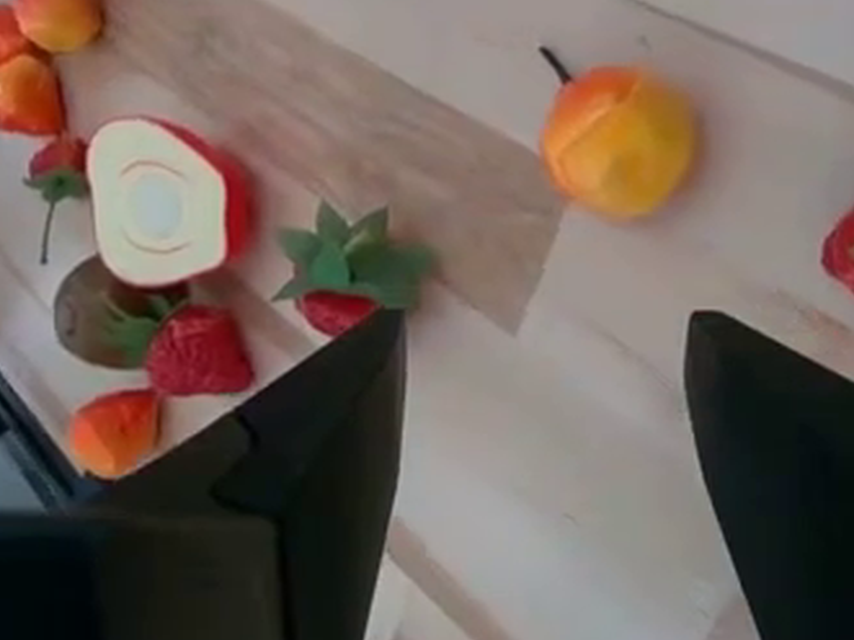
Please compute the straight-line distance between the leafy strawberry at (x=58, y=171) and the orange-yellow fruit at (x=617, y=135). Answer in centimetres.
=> 25.3 cm
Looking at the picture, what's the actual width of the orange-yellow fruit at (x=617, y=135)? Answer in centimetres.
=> 3.1 cm
